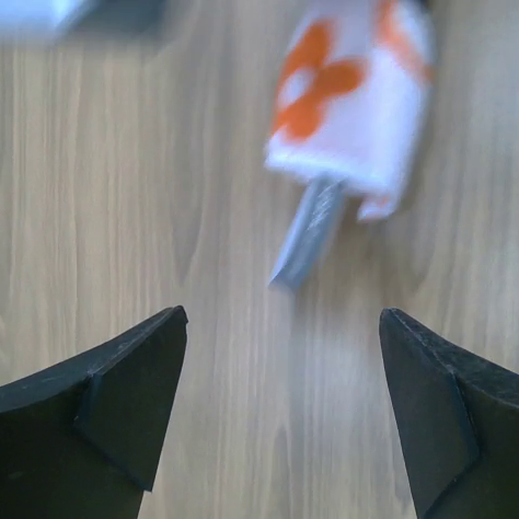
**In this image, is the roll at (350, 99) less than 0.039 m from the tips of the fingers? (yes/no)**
No

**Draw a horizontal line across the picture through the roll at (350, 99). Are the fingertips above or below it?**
Below

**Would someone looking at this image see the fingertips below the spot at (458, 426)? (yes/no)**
No

